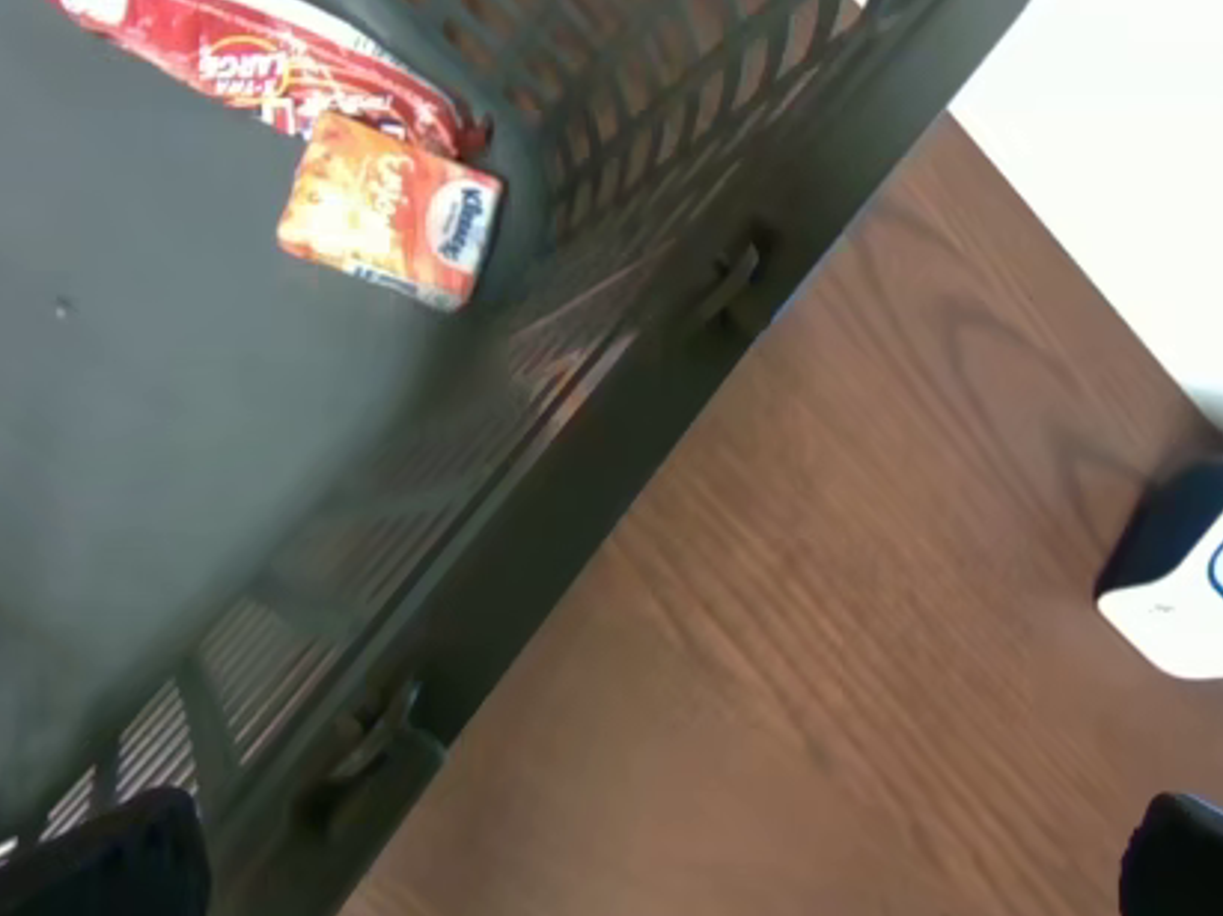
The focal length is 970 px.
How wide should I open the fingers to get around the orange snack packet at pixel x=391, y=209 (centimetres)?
7.3
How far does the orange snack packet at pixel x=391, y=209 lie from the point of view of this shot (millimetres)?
364
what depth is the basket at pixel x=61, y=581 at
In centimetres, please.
34.0
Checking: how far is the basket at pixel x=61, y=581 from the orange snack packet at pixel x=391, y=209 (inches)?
7.1
